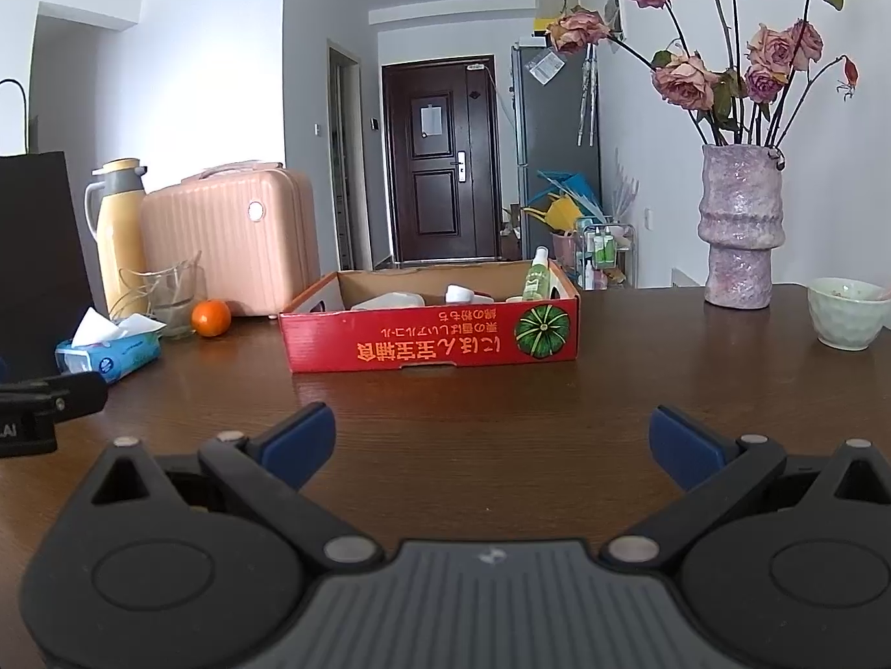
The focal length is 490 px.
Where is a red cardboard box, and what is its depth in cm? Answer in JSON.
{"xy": [324, 336], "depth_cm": 49.6}
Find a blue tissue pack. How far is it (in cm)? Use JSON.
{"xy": [111, 359], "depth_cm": 46.1}
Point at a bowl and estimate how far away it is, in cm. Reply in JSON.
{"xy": [847, 321], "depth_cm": 44.6}
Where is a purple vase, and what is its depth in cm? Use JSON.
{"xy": [739, 227], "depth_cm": 61.1}
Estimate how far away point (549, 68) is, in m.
2.941
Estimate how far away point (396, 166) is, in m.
4.820
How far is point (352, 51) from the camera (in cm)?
384.9
